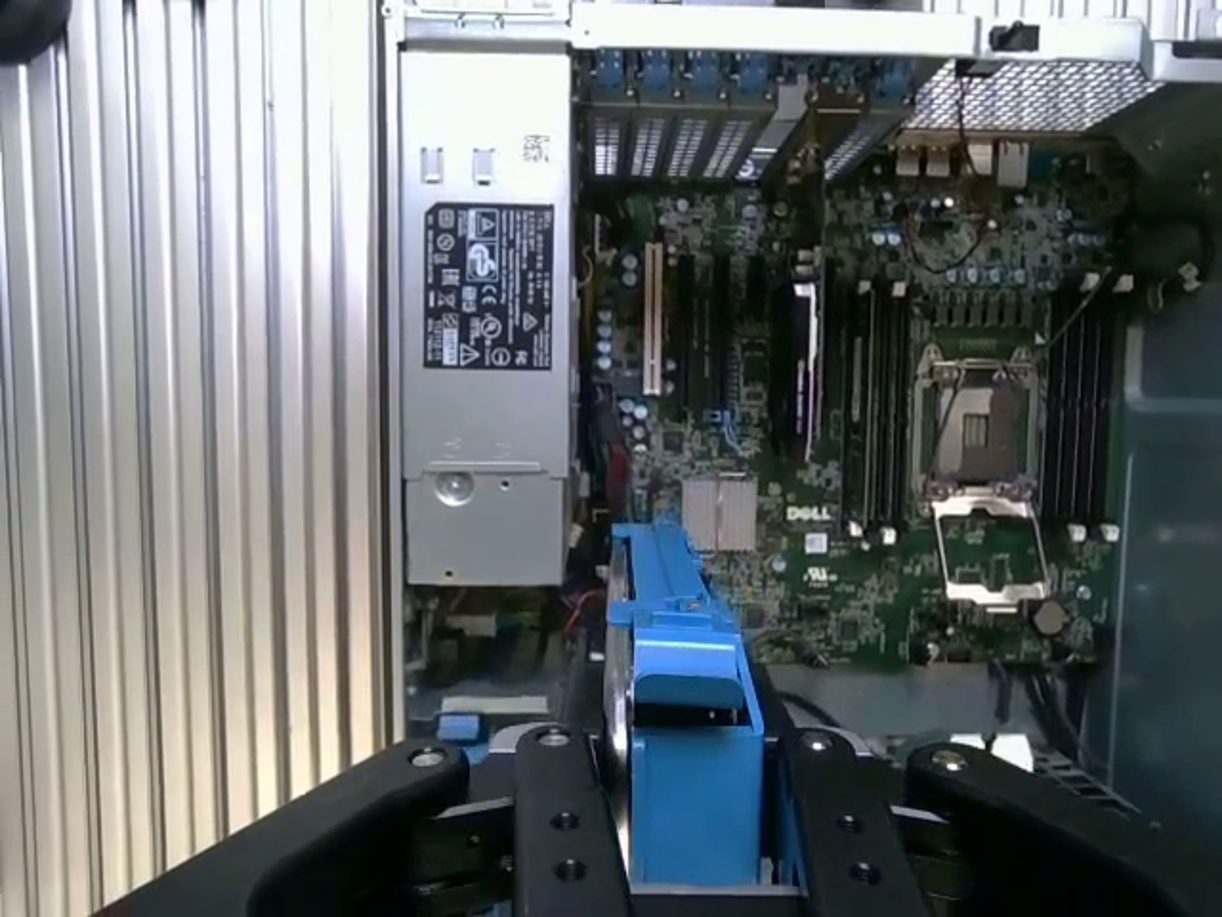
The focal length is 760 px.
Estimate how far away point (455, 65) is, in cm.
28.5
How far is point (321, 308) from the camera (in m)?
0.45
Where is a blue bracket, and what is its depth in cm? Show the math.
Pixel: (697, 774)
Endpoints: (633, 709), (755, 698)
Size in the image = sqrt((755 - 633)^2 + (709 - 698)^2) = 122 px
Physical size: about 2.0 cm
Depth = focal length * physical size / size in the image = 760 * 2.0 / 122 = 12.5 cm
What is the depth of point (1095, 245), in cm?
43.8
